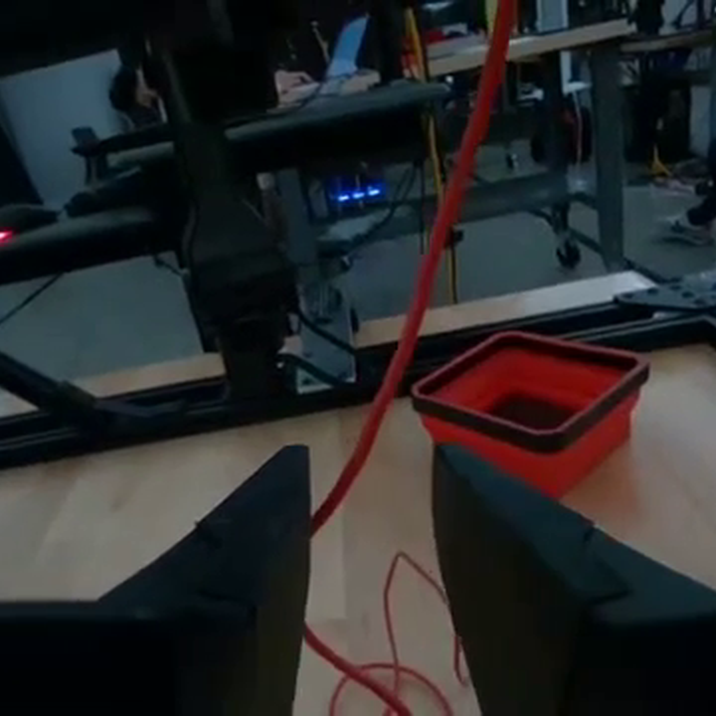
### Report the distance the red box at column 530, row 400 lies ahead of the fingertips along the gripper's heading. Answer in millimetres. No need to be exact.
332mm

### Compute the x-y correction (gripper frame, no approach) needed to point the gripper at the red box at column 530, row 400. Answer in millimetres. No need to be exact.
Right 150mm; down 135mm

